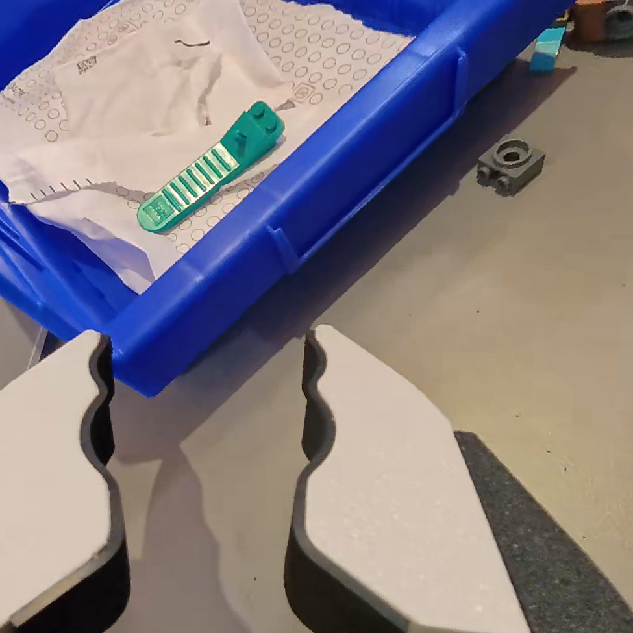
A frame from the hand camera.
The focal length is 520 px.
<question>Depth comparison between the green brick separator near (210, 167) and the blue bin near (365, 167): which is farther?
A: the blue bin B: the green brick separator</question>
<answer>B</answer>
<question>How far does the camera sit from the dark grey brick near (509, 161)?
A: 19.1 inches B: 7.9 inches C: 5.1 inches D: 12.3 inches</question>
<answer>B</answer>
<question>Tell me if point (409, 295) is farther away than point (153, 611).
A: No B: Yes</question>
<answer>B</answer>
<question>Is point (171, 456) located more distant from the camera compared to point (528, 528)?
A: Yes B: No</question>
<answer>A</answer>
<question>Estimate depth: point (379, 88).
A: 12.3 inches B: 22.3 inches C: 6.8 inches</question>
<answer>C</answer>
<question>What is the depth value of point (0, 289)?
A: 7.8 inches B: 13.1 inches C: 4.6 inches D: 2.7 inches</question>
<answer>C</answer>
<question>Depth of point (202, 409) from the viewer?
A: 7.3 inches B: 13.7 inches</question>
<answer>A</answer>
<question>How far apart, point to point, are point (153, 611) and the dark grey brick near (509, 161)?
A: 11.5 inches B: 7.5 inches</question>
<answer>B</answer>
